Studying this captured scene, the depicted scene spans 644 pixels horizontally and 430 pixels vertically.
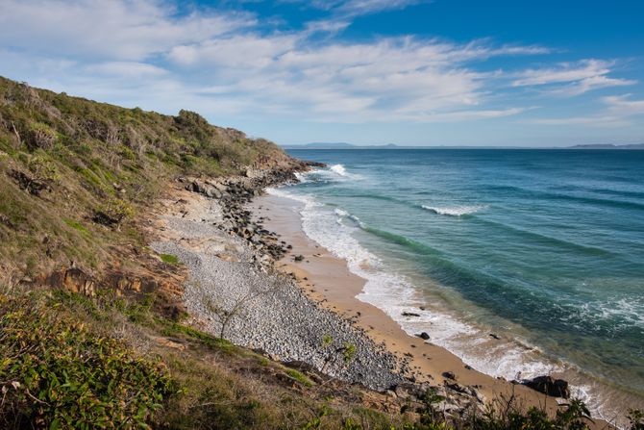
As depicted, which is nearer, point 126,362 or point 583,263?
point 126,362

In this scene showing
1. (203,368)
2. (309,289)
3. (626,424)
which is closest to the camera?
(203,368)

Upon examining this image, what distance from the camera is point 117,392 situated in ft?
18.6

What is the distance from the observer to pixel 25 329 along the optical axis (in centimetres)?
590

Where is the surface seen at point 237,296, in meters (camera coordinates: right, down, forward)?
(-4.09, 3.98, 18.81)

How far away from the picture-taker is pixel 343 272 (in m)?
25.3

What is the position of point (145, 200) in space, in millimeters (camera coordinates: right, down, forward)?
(-13654, -1116, 29922)

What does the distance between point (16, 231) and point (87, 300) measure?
12.7 feet

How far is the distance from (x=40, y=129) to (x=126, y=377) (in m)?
24.8

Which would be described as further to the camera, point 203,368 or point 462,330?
point 462,330

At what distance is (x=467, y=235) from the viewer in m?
33.3

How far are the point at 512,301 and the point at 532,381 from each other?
6943mm

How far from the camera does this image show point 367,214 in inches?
1708

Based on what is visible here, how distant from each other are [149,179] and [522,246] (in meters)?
31.7

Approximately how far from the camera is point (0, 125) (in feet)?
73.7

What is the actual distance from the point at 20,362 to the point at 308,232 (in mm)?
29829

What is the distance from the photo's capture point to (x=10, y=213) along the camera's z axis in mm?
13117

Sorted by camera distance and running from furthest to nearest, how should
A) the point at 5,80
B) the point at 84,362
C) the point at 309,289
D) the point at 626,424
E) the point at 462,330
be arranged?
1. the point at 5,80
2. the point at 309,289
3. the point at 462,330
4. the point at 626,424
5. the point at 84,362

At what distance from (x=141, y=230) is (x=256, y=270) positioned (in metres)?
7.19

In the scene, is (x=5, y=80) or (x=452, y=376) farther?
(x=5, y=80)

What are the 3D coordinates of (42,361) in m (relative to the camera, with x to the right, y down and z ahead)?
(-4.03, 2.11, 5.58)

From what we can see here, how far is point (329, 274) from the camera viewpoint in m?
25.0

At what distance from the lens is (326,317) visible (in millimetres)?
18562
